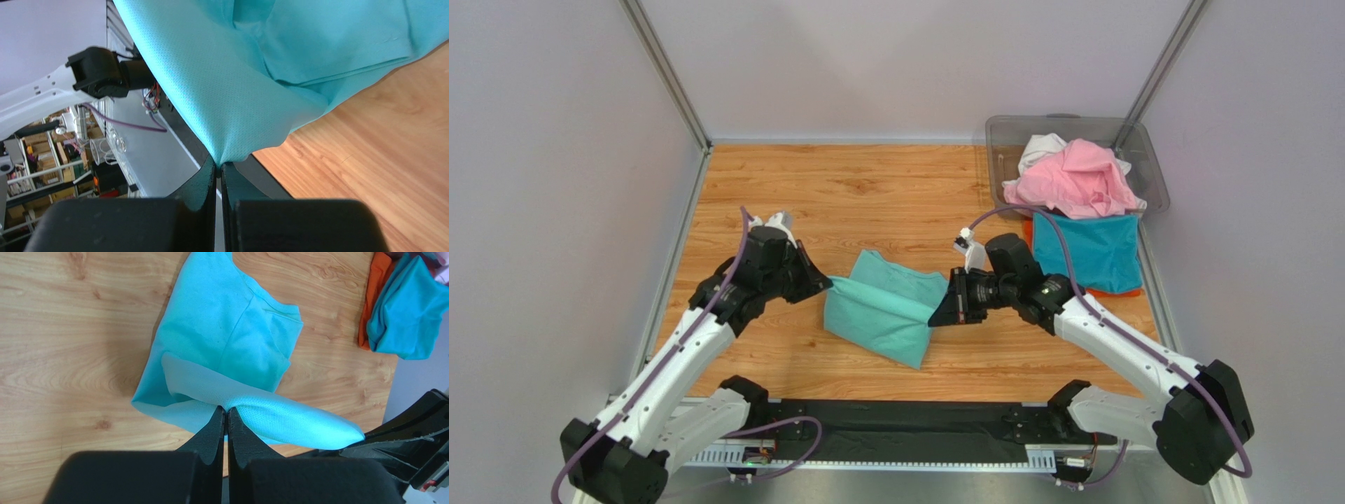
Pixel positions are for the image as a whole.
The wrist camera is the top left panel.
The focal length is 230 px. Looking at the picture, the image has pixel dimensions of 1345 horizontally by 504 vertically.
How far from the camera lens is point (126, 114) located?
72.2cm

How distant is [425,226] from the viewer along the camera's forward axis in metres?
0.191

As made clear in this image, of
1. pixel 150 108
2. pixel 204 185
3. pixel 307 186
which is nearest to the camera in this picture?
pixel 204 185

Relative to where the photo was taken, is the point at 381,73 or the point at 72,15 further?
the point at 72,15

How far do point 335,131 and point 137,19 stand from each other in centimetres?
20.5

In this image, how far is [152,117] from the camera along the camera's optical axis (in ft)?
1.817

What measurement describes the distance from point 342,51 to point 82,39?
70.5 centimetres

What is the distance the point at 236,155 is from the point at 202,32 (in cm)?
9.3

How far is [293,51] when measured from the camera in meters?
0.233

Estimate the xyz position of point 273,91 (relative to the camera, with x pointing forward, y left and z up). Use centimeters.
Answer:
(15.9, -3.7, 2.4)

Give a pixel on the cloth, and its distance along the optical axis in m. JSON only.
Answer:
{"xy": [248, 78], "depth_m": 0.156}

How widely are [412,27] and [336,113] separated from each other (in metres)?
0.090

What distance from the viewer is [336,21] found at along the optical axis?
200 mm

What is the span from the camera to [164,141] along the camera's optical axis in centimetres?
54.6

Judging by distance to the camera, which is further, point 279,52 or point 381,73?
point 279,52

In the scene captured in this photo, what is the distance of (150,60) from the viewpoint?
14.8 centimetres

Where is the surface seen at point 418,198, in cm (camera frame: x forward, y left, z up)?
(19.0, -16.7, -6.2)

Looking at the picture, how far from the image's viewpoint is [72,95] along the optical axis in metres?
0.395
